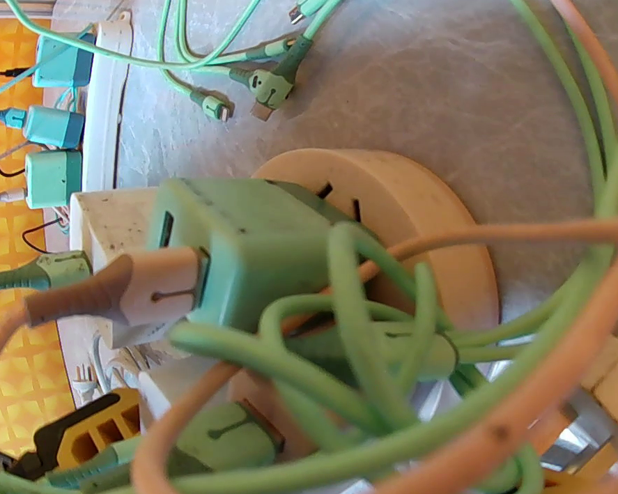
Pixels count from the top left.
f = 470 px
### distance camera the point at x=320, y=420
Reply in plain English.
3.1 inches from the camera.

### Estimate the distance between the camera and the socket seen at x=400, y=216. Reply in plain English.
Somewhere near 4.5 inches.

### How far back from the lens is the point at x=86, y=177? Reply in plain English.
Looks like 12.7 inches.

